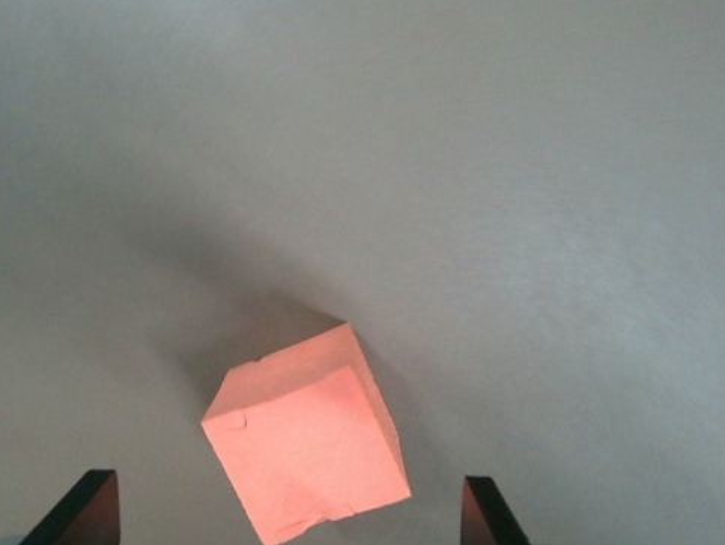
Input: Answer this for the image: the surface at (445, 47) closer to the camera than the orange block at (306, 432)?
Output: no
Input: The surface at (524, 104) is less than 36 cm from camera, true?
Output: yes
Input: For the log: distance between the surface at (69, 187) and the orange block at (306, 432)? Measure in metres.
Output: 0.153 m
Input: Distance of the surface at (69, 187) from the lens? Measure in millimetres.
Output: 254 mm
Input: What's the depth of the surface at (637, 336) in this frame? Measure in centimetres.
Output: 26.8 cm
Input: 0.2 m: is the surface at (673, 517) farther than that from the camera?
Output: yes
